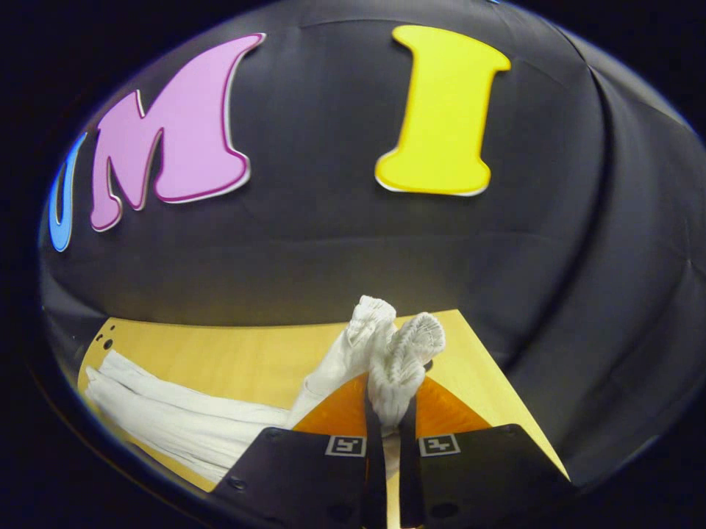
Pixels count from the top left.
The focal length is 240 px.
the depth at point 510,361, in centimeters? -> Approx. 69.0 centimeters.
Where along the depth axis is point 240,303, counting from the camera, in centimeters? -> Approx. 53.2 centimeters.
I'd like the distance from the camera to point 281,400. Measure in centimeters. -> Approx. 42.7 centimeters.
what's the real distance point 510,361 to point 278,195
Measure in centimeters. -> Approx. 97.1 centimeters.
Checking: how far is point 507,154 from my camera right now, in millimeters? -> Approx. 274 millimeters.
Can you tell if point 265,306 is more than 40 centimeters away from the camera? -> Yes.
